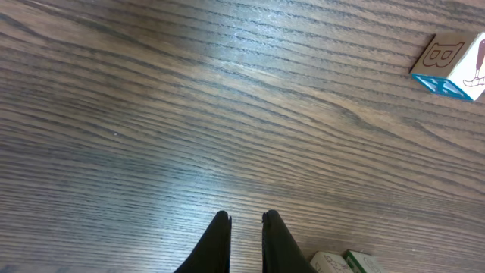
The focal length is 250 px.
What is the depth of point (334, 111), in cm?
16.9
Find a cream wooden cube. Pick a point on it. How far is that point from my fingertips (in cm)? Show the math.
Where the fingertips would meet: at (241, 224), depth ~ 9.5 cm
Cream wooden cube: at (449, 69), depth ~ 14.5 cm
Ahead = object depth - fingertip depth = 14.5 - 9.5 = 5.0 cm
Right of the fingertips ~ 12.3 cm
Down from the fingertips ~ -7.4 cm
Total distance = sqrt(ahead**2 + right**2 + down**2) = sqrt(5.0**2 + 12.3**2 + (-7.4)**2) = 15.2 cm
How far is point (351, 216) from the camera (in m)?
0.207
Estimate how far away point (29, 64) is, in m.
0.125
